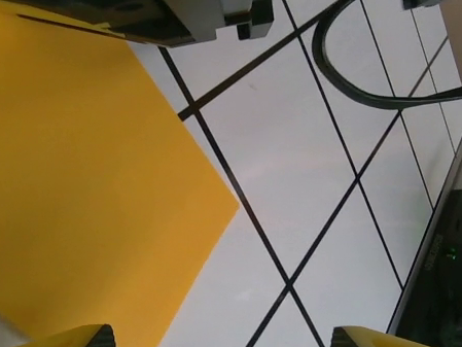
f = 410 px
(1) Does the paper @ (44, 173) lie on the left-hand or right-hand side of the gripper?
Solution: left
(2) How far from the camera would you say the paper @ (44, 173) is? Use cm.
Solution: 12.5
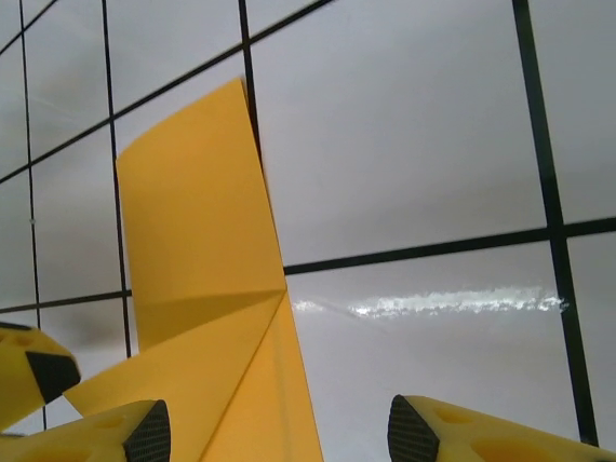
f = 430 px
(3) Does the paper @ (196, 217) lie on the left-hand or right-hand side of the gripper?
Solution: left
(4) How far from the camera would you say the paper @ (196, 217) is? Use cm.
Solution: 20.1
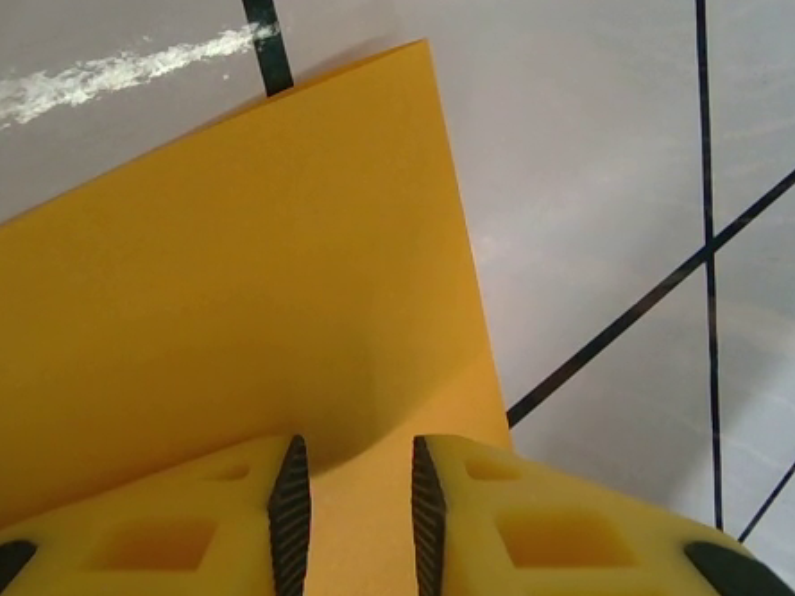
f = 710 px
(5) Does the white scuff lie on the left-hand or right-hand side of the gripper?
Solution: left
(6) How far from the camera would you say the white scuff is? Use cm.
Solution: 7.1
